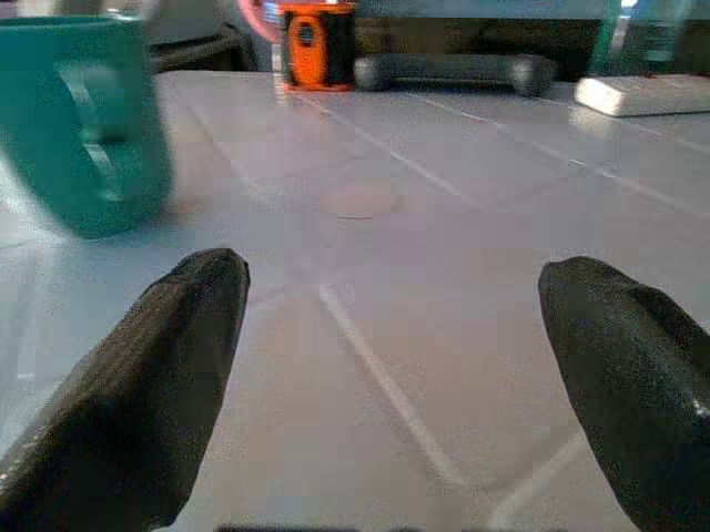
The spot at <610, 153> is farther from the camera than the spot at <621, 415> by 24 centimeters.
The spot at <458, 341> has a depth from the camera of 15 centimeters.
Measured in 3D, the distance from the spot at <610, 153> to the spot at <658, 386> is 30 centimeters.
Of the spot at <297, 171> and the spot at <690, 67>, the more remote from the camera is the spot at <690, 67>.
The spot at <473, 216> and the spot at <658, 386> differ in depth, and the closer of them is the spot at <658, 386>.
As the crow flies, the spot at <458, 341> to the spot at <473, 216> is 10 centimeters.
